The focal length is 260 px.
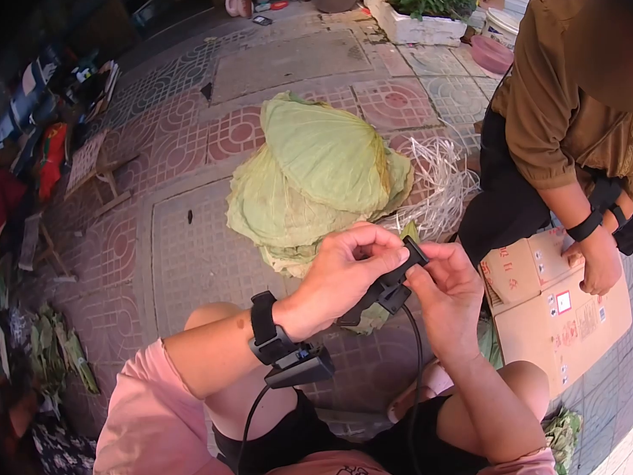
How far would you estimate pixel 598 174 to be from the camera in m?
0.253

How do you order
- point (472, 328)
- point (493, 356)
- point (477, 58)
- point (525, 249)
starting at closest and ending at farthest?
point (472, 328), point (525, 249), point (493, 356), point (477, 58)

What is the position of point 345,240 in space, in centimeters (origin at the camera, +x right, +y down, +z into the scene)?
(2.8, 0.2, 24.8)

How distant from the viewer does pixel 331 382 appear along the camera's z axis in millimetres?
672

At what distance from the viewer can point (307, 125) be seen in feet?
2.353

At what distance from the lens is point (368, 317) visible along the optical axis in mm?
615

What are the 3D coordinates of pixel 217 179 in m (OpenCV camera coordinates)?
(-0.383, -0.218, 0.942)

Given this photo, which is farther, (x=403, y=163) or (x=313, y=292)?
(x=403, y=163)

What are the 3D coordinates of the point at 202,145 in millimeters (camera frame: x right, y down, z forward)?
(-499, -389, 1005)

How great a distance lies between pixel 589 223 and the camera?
22.9cm

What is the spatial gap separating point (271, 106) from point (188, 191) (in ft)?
1.567

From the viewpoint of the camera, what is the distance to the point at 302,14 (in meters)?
1.344

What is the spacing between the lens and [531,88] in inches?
8.79

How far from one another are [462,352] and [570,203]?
0.287 m

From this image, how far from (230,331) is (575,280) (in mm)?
738

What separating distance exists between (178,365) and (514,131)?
511 mm

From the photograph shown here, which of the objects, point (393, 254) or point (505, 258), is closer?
point (393, 254)

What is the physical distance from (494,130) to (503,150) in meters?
0.096

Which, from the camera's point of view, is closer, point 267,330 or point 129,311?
point 267,330

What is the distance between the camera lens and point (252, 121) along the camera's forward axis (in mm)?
991

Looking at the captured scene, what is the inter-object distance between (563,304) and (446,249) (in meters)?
0.486

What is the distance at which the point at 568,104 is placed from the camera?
18.9 cm

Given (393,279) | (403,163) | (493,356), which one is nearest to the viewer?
(393,279)
